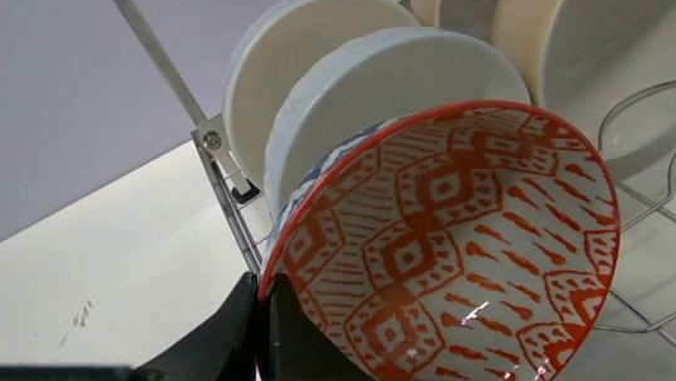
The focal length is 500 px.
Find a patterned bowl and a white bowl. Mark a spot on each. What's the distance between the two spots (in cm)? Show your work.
Patterned bowl: pixel (448, 244), depth ≈ 18.1 cm
White bowl: pixel (386, 74), depth ≈ 18.4 cm
Gap in the image plane ≈ 6.7 cm
Depth gap = 18.4 − 18.1 = 0.3 cm
Straight-line distance = √(gap in the image plane² + depth gap²) = √(6.7² + 0.3²) = 6.7 cm
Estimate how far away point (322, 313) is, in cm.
17.3
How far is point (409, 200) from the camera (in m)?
0.17
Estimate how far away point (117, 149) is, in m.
0.49
